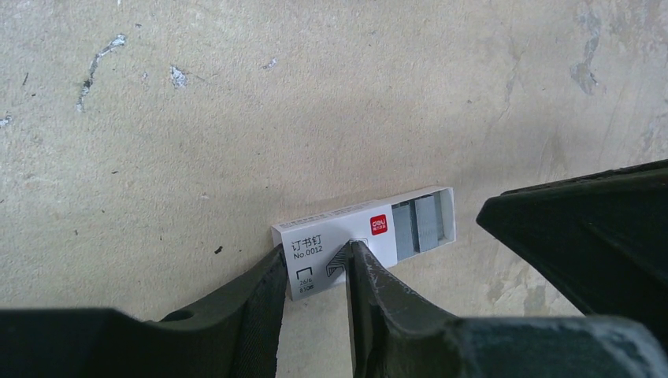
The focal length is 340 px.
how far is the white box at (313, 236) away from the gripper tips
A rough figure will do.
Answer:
1 cm
